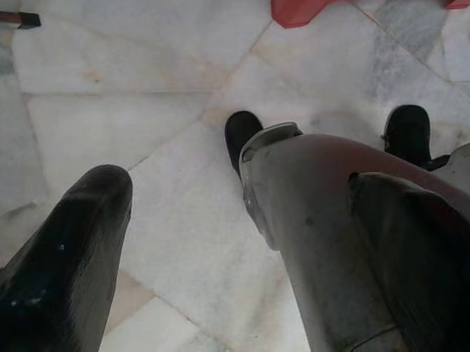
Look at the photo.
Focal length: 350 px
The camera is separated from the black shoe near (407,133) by 584 mm.
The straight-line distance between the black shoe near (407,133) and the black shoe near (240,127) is 284 mm.
